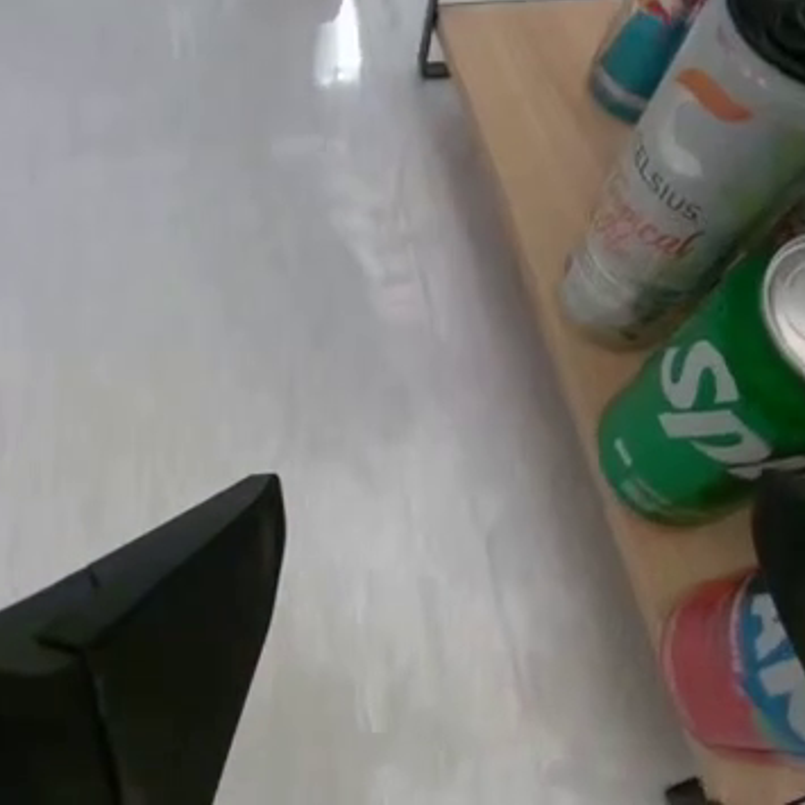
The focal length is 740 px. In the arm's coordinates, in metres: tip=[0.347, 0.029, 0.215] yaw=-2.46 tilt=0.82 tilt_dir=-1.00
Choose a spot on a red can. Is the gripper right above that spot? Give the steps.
Red can: at (738, 681)
Where the gripper would land: (412, 672)
Error right in the image ≈ 0.093 m
Error up in the image ≈ -0.010 m
Image right, in the arm's axes = (cos(yaw), sin(yaw)) = (cos(-2.46), sin(-2.46)) = (-0.777, -0.630)
Image up, in the arm's axes = (-sin(yaw), cos(yaw)) = (0.630, -0.777)
Move = error right * image right + error up * image up = 0.093 * (-0.777, -0.630) + (-0.010) * (0.630, -0.777) = (-0.079, -0.051) m
Target = tip + move = (0.347, 0.029) + (-0.079, -0.051) = (0.268, -0.022) m
Distance to move = sqrt((-0.079)^2 + (-0.051)^2) = 0.094 m
Lined up (within 0.02 m)? 0.094 >= 0.02, so no
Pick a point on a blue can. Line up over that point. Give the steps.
Blue can: at (642, 41)
Where the gripper would land: (412, 672)
Error right in the image ≈ 0.092 m
Error up in the image ≈ 0.267 m
Image right, in the arm's axes = (cos(yaw), sin(yaw)) = (cos(-2.46), sin(-2.46)) = (-0.777, -0.630)
Image up, in the arm's axes = (-sin(yaw), cos(yaw)) = (0.630, -0.777)
Move = error right * image right + error up * image up = 0.092 * (-0.777, -0.630) + 0.267 * (0.630, -0.777) = (0.097, -0.265) m
Target = tip + move = (0.347, 0.029) + (0.097, -0.265) = (0.444, -0.236) m
Distance to move = sqrt(0.097^2 + (-0.265)^2) = 0.282 m
Already lined up (within 0.02 m)? 0.282 >= 0.02, so no
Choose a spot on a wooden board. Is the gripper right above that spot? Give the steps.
Wooden board: at (515, 44)
Where the gripper would land: (412, 672)
Error right in the image ≈ 0.041 m
Error up in the image ≈ 0.313 m
Image right, in the arm's axes = (cos(yaw), sin(yaw)) = (cos(-2.46), sin(-2.46)) = (-0.777, -0.630)
Image up, in the arm's axes = (-sin(yaw), cos(yaw)) = (0.630, -0.777)
Move = error right * image right + error up * image up = 0.041 * (-0.777, -0.630) + 0.313 * (0.630, -0.777) = (0.165, -0.269) m
Target = tip + move = (0.347, 0.029) + (0.165, -0.269) = (0.512, -0.240) m
Distance to move = sqrt(0.165^2 + (-0.269)^2) = 0.316 m
Lined up (within 0.02 m)? 0.316 >= 0.02, so no
